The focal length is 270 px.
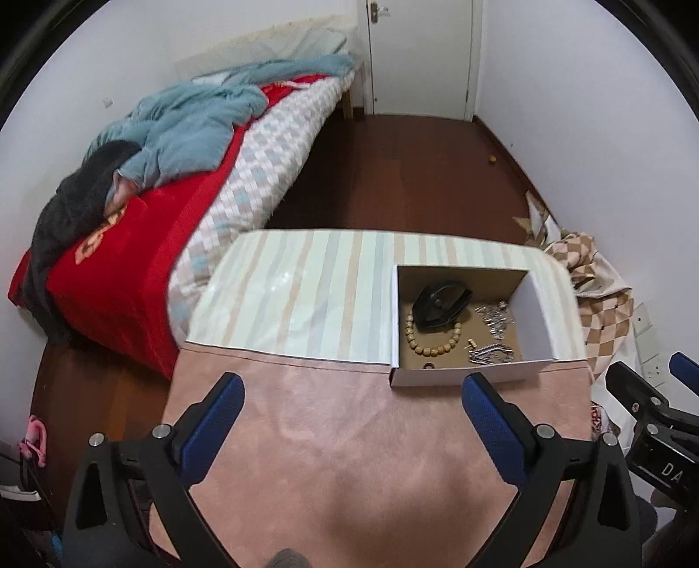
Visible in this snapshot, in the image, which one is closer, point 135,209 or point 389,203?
point 135,209

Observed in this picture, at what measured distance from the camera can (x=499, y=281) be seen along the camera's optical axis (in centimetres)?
30.3

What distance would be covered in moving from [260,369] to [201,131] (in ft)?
2.079

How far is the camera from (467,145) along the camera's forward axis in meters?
1.537

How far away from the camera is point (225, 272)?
0.404m

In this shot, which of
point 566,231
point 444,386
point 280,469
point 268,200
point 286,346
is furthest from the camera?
point 566,231

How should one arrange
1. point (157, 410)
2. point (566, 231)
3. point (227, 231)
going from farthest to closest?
point (566, 231) → point (157, 410) → point (227, 231)

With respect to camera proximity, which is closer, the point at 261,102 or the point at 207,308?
the point at 207,308

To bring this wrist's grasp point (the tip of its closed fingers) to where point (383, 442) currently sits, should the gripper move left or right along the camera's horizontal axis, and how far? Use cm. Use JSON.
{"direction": "right", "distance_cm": 3.5}

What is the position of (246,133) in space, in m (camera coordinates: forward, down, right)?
(0.643, -0.483, -0.313)

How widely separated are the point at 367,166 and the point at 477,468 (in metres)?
1.471

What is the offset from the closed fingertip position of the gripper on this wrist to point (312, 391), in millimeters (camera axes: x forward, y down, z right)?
(165, 75, -46)

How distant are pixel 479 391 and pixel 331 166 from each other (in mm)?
1527

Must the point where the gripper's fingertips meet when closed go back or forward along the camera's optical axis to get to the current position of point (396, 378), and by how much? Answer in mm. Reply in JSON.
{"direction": "forward", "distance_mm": 133}

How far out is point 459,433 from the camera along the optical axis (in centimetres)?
25.4

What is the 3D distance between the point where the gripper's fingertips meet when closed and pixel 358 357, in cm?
18.9

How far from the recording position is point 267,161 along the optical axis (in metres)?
0.582

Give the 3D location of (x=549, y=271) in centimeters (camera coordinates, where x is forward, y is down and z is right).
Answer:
(35.3, -4.2, 32.7)

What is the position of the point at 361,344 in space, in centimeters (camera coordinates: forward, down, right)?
(32.5, 5.9, 1.2)

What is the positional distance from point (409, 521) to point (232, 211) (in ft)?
1.864

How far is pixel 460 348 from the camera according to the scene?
309 mm

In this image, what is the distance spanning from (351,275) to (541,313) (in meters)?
0.262

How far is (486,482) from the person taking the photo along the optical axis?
217 millimetres

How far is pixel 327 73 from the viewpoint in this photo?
45.93 inches

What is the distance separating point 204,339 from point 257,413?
0.137 m

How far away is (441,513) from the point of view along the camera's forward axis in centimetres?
20.4

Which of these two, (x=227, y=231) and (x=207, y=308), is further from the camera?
(x=227, y=231)
